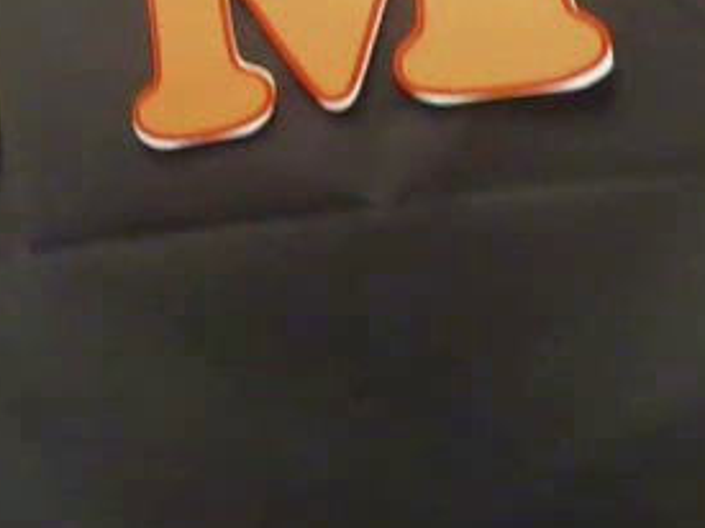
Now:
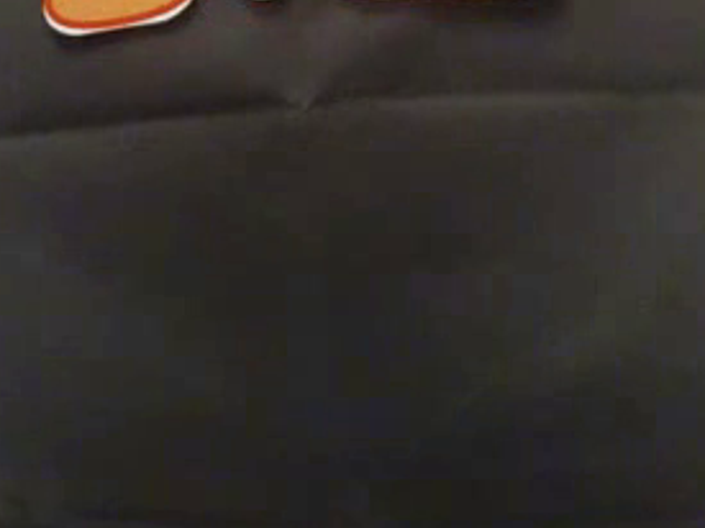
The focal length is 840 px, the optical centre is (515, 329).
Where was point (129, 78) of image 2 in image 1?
[219, 183]
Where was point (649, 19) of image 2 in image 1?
[692, 99]
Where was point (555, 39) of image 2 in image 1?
[607, 126]
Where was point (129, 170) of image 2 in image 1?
[228, 265]
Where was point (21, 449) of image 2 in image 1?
[140, 516]
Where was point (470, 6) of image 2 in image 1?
[528, 105]
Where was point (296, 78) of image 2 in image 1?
[374, 179]
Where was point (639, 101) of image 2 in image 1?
[689, 179]
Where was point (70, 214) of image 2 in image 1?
[175, 305]
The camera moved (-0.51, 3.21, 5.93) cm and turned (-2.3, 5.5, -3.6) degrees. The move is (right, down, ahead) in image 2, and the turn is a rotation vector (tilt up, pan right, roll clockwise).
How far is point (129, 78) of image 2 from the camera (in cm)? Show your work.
Match in image 1: (219, 183)
Lens distortion: too large to triangulate
Estimated depth ≈ 52.3 cm
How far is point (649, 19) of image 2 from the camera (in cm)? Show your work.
Match in image 1: (692, 99)
Lens distortion: too large to triangulate
Estimated depth ≈ 50.9 cm
